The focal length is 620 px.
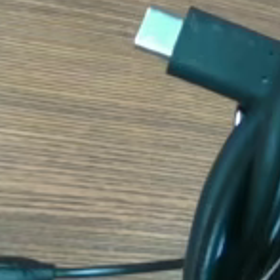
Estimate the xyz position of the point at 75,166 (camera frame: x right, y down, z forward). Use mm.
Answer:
(-31, 13, 316)

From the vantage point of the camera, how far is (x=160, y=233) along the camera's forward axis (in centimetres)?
32.2

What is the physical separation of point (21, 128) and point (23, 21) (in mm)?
56

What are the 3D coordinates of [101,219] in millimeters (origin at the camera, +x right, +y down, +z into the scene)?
(-18, 40, 314)

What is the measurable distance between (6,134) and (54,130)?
2.3 cm

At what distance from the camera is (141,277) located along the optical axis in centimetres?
31.4

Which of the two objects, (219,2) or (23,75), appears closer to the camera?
(23,75)

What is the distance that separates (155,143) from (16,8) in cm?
10.0

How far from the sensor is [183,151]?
1.103 feet

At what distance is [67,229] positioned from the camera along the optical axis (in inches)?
12.13

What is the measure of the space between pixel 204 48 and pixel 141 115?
240mm

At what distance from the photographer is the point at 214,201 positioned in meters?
0.09

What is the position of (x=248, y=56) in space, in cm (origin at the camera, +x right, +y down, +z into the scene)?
(1.7, -1.3, 9.2)

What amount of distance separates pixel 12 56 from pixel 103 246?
105mm

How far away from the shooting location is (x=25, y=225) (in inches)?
11.90

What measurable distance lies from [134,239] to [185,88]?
0.09 meters

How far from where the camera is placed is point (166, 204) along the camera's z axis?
32.7 centimetres

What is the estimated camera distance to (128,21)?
34.2cm

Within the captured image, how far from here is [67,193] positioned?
31.2 centimetres
